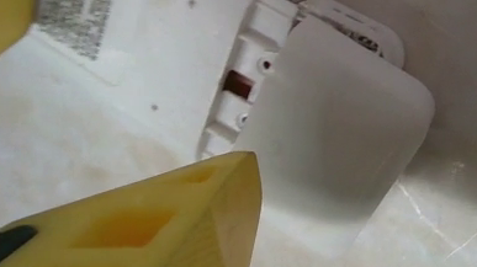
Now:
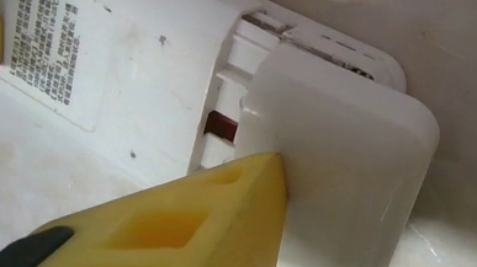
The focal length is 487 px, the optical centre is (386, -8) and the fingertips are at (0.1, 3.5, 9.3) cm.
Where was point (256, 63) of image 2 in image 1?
[278, 29]
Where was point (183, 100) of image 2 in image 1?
[206, 58]
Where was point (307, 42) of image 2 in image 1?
[321, 12]
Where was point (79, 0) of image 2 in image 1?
out of view
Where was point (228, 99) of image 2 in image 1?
[247, 59]
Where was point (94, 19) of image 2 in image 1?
out of view
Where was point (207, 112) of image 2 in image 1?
[227, 71]
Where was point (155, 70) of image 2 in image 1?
[183, 30]
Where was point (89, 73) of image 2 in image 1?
[118, 31]
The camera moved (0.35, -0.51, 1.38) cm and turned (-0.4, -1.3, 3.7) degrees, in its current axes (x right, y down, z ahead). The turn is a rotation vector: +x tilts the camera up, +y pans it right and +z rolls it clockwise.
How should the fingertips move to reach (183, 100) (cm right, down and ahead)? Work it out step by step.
Match in image 1: (206, 58)
Lens distortion: small
With the camera's turn undone = (206, 58) rotated by (0.4, 1.3, -3.7) degrees = (223, 65)
Shift in x = 223 - 183 = 40 px
Pixels from centre = 223 - 386 = -163 px
Depth = (focal length * move right - pixels from centre * move ahead) / shift = (487 * 0.35 - (-163) * 1.38) / 40 = (170.45 - (-224.94)) / 40 = 395.39 / 40 = 9.9 cm
Right of the camera = (x - centre x) * depth / focal length = (183 - 386) * 9.9 / 487 = -4.1 cm
Down from the camera = (y - centre y) * depth / focal length = (100 - (-8)) * 9.9 / 487 = 2.2 cm
Offset = (right, down, depth) - fingertips = (-4.1, 2.2, 9.9) - (0.1, 3.5, 9.3) = (-4.2, -1.3, 0.6) cm
Between the fingers? maybe
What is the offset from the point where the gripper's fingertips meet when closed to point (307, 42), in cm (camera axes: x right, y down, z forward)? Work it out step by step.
Match in image 1: (321, 12)
Lens distortion: small
With the camera's turn undone = (321, 12) rotated by (0.4, 1.3, -3.7) degrees = (334, 12)
Shift in y = 12 - 42 = -30 px
Pixels from centre = 12 - (-8) = 20 px
Depth = (focal length * move down - pixels from centre * move ahead) / shift = (487 * (-0.51) - 20 * 1.38) / (-30) = (-248.37 - 27.6) / (-30) = -275.97 / (-30) = 9.2 cm
Right of the camera = (x - centre x) * depth / focal length = (307 - 386) * 9.2 / 487 = -1.5 cm
Down from the camera = (y - centre y) * depth / focal length = (42 - (-8)) * 9.2 / 487 = 0.9 cm
Offset = (right, down, depth) - fingertips = (-1.5, 0.9, 9.2) - (0.1, 3.5, 9.3) = (-1.6, -2.6, -0.1) cm
Between the fingers? no
